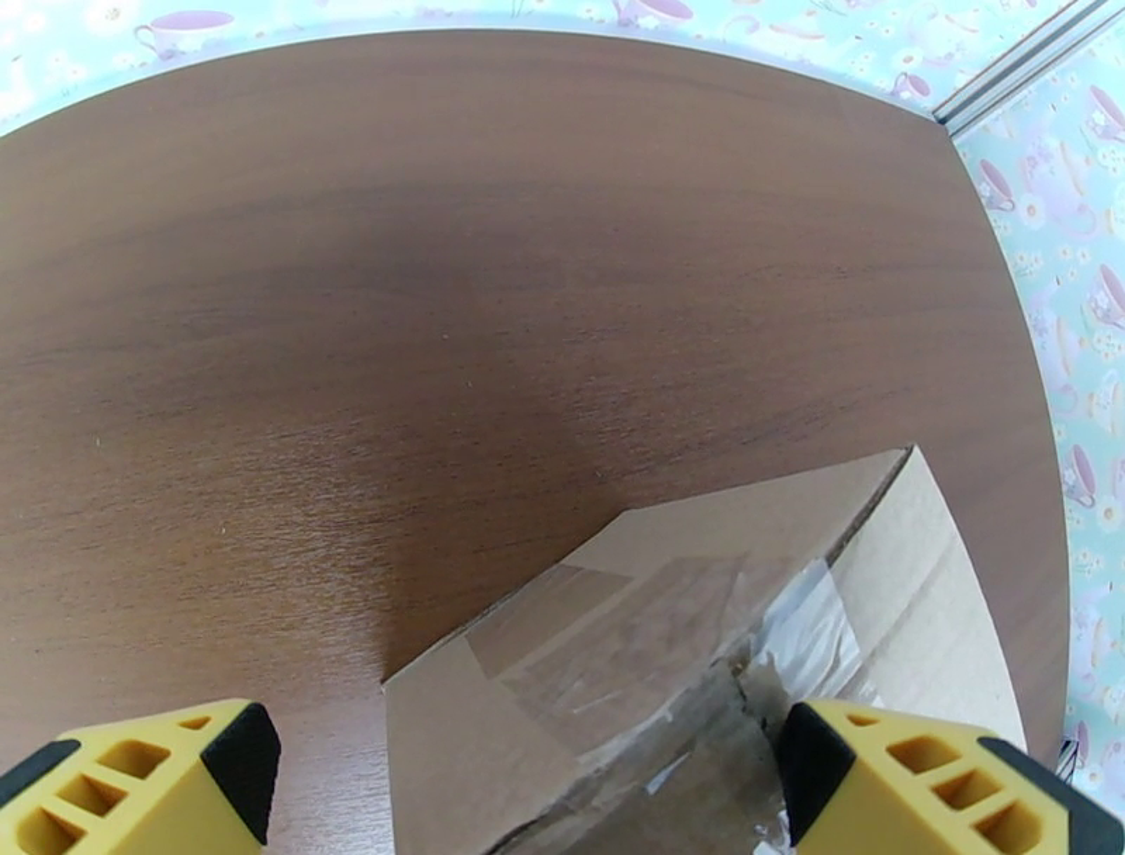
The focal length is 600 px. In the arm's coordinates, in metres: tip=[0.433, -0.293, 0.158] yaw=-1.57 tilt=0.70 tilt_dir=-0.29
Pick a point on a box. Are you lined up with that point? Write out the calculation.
Box: at (599, 713)
Where the gripper would land if it went straight down: (547, 732)
Offset right in the image ~ 0.009 m
Offset up in the image ~ 0.002 m
Image right, in the arm's axes = (cos(yaw), sin(yaw)) = (cos(-1.57), sin(-1.57)) = (0.001, -1.000)
Image up, in the arm's axes = (-sin(yaw), cos(yaw)) = (1.000, 0.001)
Move = offset right * image right + offset up * image up = 0.009 * (0.001, -1.000) + 0.002 * (1.000, 0.001) = (0.002, -0.009) m
Target = tip + move = (0.433, -0.293) + (0.002, -0.009) = (0.435, -0.302) m
Length of the move = sqrt(0.002**2 + (-0.009)**2) = 0.009 m
Lined up (within 0.02 m)? 0.009 < 0.02, so yes
